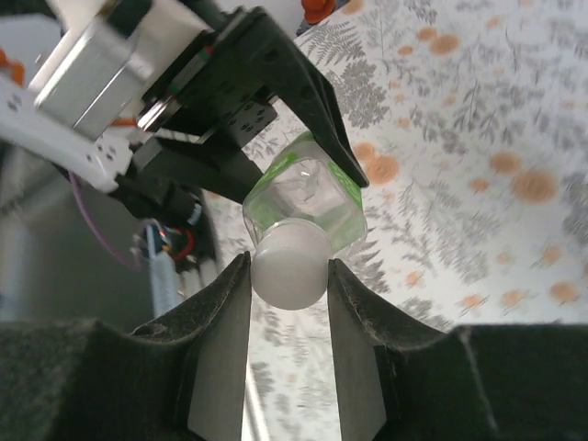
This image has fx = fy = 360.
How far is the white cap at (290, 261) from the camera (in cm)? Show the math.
Actual span ≈ 3.8 cm
Edge pixels: (284, 309), (297, 220)
Span in pixels = √((297 - 284)² + (309 - 220)²) = 90 px
Distance = focal length × actual span / span in pixels = 360 × 3.8 / 90 = 15.2 cm
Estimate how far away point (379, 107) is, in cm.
52.5
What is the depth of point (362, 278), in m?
0.42
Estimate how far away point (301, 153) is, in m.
0.20
